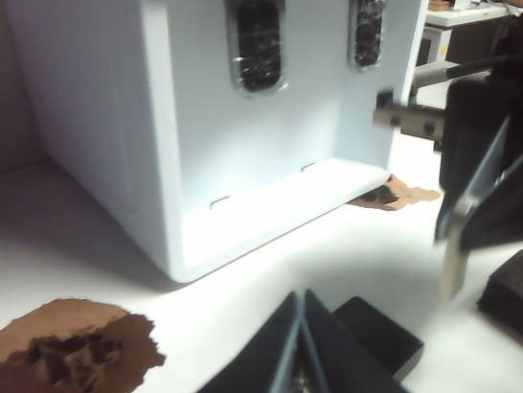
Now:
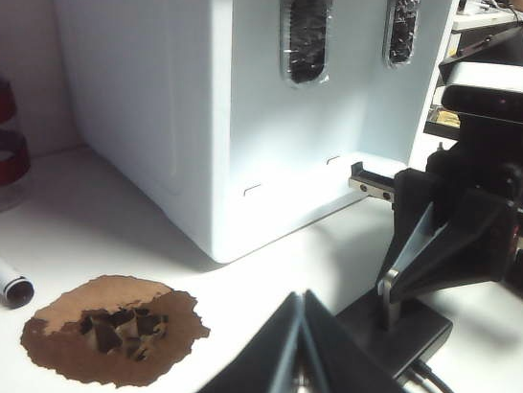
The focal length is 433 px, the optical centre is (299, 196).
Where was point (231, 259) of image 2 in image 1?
[193, 278]
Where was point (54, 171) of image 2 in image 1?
[17, 186]
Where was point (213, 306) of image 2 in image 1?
[171, 330]
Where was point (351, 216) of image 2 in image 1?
[324, 226]
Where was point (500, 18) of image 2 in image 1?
[492, 13]
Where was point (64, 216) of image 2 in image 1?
[23, 235]
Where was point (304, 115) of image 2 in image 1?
[269, 123]
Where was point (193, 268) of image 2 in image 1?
[152, 290]
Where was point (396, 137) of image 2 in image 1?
[371, 142]
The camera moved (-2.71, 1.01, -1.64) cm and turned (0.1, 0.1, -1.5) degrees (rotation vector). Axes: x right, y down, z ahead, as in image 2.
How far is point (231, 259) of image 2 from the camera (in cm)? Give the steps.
In image 1: (193, 278)
Lens distortion: small
Without the rotation = (193, 278) rotated by (-0.1, -0.1, 1.5) degrees = (190, 276)
Disparity in x = 190 - 231 = -41 px
Pixels from centre = 190 - 299 = -109 px
Depth = (focal length · move right - pixels from centre · move ahead) / disparity = (433 · (-2.71) - (-109) · (-1.64)) / (-41) = (-1173.43 - 178.76) / (-41) = -1352.19 / (-41) = 33.0 cm
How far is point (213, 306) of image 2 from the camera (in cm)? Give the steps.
In image 1: (171, 330)
Lens distortion: small
Without the rotation = (171, 330) rotated by (-0.1, -0.1, 1.5) degrees = (167, 327)
Disparity in x = 167 - 213 = -46 px
Pixels from centre = 167 - 299 = -132 px
Depth = (focal length · move right - pixels from centre · move ahead) / disparity = (433 · (-2.71) - (-132) · (-1.64)) / (-46) = (-1173.43 - 216.48) / (-46) = -1389.91 / (-46) = 30.2 cm
